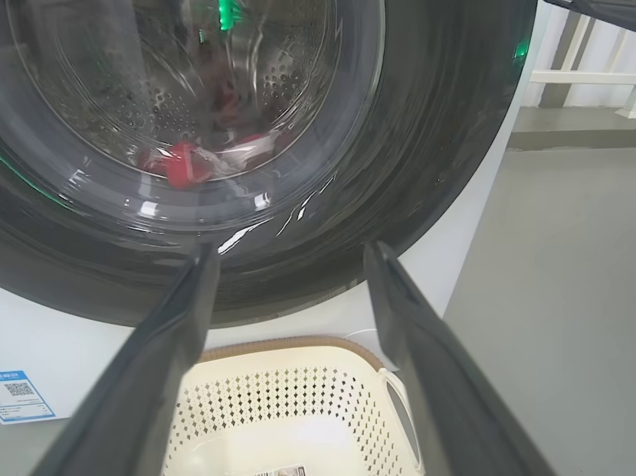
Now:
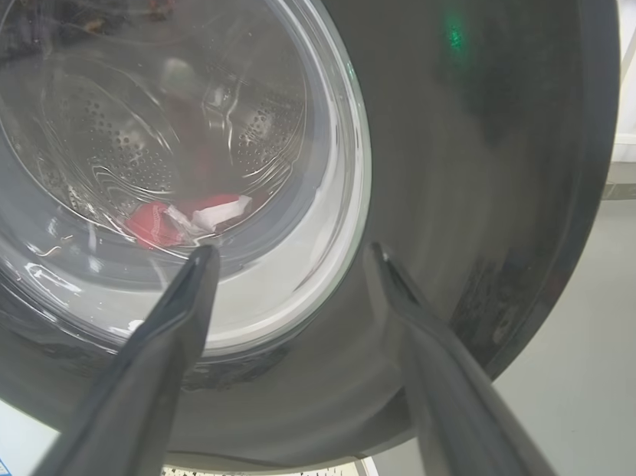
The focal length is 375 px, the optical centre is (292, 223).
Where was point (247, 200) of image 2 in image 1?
[276, 133]
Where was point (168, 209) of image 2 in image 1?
[198, 148]
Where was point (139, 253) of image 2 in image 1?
[170, 193]
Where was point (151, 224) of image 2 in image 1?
[181, 163]
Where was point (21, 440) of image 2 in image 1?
[63, 381]
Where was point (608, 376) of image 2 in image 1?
out of view
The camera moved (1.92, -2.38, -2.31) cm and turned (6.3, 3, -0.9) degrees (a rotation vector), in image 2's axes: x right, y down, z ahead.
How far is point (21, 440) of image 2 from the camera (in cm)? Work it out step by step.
Same point in image 1: (63, 381)
Lens distortion: too large to triangulate
Depth ≈ 43.4 cm
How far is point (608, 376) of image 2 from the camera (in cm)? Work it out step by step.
Same point in image 1: out of view, so can't triangulate
Depth ≈ 72.1 cm
